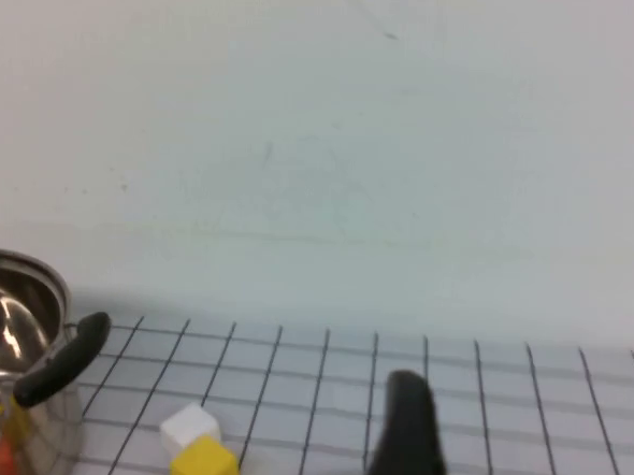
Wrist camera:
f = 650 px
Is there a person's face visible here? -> No, there isn't.
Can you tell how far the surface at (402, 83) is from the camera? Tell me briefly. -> Somewhere near 21.3 in.
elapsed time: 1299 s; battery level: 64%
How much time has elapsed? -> The elapsed time is 1299 s.
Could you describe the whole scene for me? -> A white surface marked with a grid of dark lines sits in front of a plain pale wall. At the left edge there is a shiny metal pot with a dark handle, and near the bottom are a white block and a yellow block. A blurry dark shape rises from the bottom edge in the foreground.
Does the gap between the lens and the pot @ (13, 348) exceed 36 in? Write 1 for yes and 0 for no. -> 0
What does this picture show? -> It shows a white gridded surface against a pale wall, with a metal pot at the left, a white block and a yellow block nearby, and a blurry dark shape in the foreground.
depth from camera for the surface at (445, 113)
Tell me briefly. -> 21.6 in or so.
